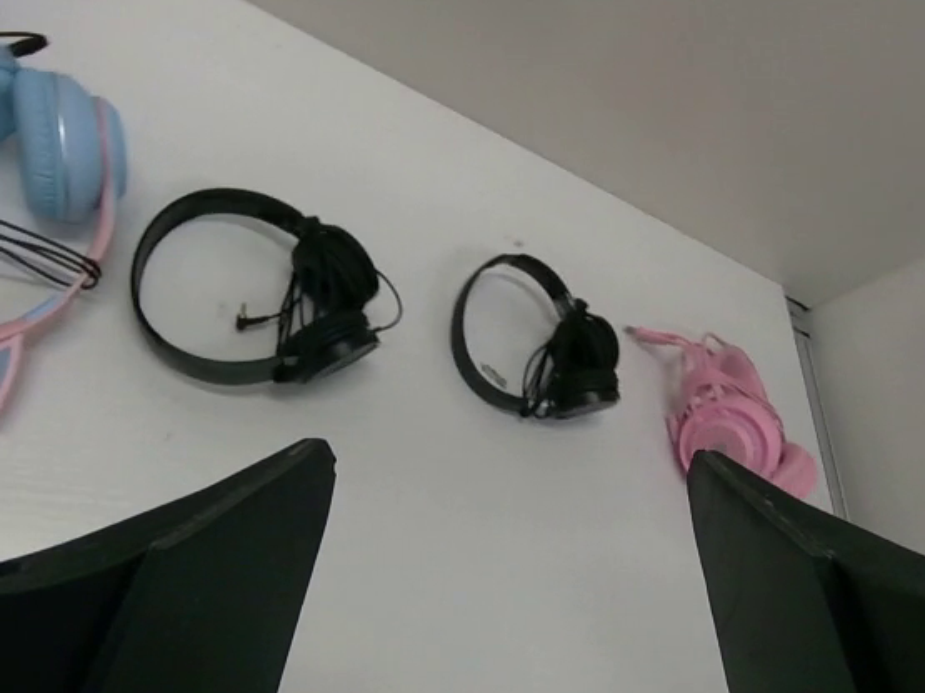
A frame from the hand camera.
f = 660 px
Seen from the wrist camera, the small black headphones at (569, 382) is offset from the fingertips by 1.4 inches right.
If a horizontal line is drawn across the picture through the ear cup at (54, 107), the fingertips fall below it.
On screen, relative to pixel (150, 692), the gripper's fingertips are higher.
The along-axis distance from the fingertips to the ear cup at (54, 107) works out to 11.0 inches.
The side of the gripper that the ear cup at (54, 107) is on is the left.
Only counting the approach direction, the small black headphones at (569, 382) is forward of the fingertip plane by 11.6 inches.
